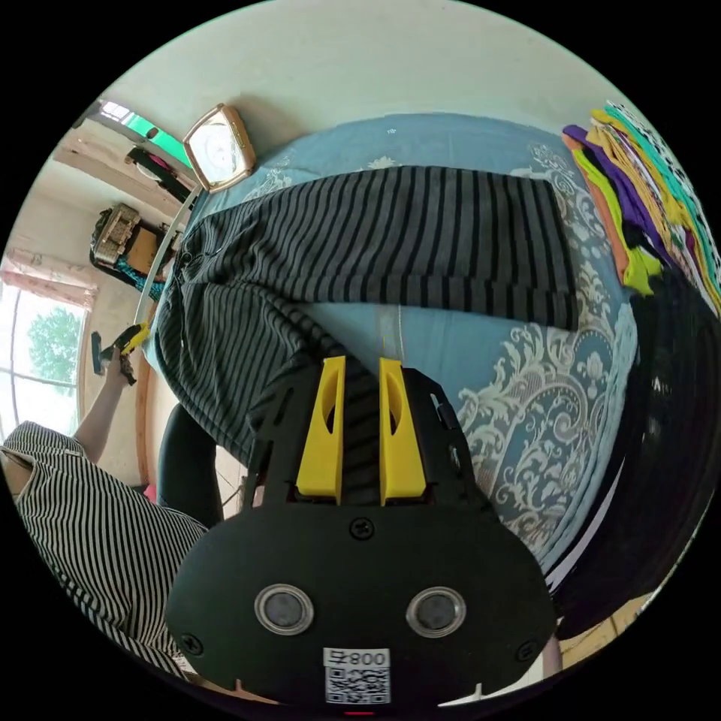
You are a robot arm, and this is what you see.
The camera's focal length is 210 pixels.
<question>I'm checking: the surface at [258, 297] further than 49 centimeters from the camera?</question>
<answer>No</answer>
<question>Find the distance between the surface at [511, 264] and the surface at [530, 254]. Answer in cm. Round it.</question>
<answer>About 4 centimeters.</answer>
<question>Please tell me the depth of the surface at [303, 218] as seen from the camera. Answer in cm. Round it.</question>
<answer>Somewhere near 36 centimeters.</answer>
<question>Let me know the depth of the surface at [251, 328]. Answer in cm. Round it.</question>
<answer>Looks like 35 centimeters.</answer>
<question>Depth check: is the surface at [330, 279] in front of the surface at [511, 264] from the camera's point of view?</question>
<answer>No</answer>
